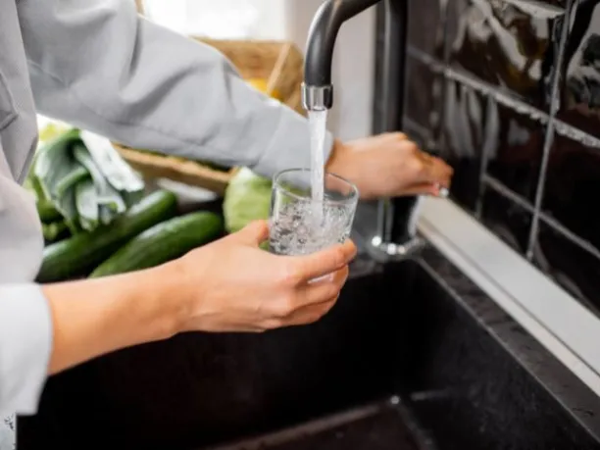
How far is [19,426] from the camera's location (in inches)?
27.9

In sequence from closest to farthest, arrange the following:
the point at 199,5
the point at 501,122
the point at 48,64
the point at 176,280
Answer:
1. the point at 176,280
2. the point at 48,64
3. the point at 501,122
4. the point at 199,5

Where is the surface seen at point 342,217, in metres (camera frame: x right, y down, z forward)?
(0.04, -0.01, 0.62)

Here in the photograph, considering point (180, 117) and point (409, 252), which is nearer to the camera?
point (180, 117)

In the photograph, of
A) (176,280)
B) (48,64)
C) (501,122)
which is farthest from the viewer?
(501,122)

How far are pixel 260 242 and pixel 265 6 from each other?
583 millimetres

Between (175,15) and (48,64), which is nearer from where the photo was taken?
(48,64)

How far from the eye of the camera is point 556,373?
2.14 feet

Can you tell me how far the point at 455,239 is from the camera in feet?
2.86

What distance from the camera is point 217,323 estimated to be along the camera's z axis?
552mm

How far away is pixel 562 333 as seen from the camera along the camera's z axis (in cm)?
70

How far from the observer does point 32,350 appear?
449 millimetres

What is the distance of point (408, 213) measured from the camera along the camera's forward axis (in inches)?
33.6

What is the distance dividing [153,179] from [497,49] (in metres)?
0.48

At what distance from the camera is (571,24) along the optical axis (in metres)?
0.67

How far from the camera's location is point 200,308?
0.54 m

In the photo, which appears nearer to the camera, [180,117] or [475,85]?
[180,117]

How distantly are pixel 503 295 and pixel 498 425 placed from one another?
0.45ft

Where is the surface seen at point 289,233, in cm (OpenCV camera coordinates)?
(-1, 1, 64)

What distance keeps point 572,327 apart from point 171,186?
1.85 feet

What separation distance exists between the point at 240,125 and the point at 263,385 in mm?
323

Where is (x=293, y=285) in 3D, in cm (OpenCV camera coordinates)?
(0, 5, 54)

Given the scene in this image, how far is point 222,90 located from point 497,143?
332mm
